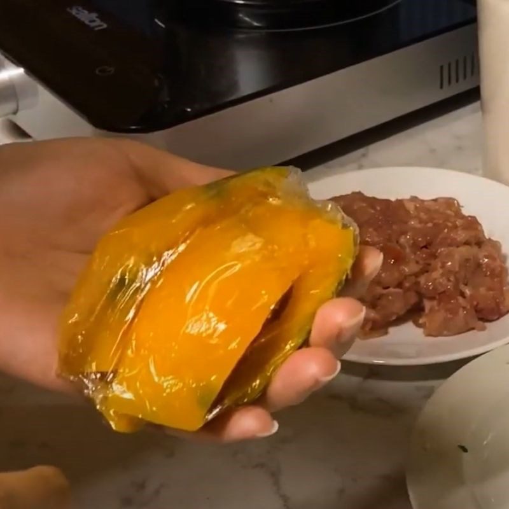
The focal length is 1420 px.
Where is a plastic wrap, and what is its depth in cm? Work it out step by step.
Position in the image: (202, 297)
Edges: (84, 389), (331, 203)
Size in pixels = √((331 − 84)² + (389 − 203)²) = 309 px
Actual size ≈ 10.5 cm
Depth = focal length × actual size ÷ size in pixels = 1420 × 10.5 ÷ 309 = 48.3 cm
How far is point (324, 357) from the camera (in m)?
0.45
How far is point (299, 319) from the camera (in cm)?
47.6
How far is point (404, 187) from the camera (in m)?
0.69
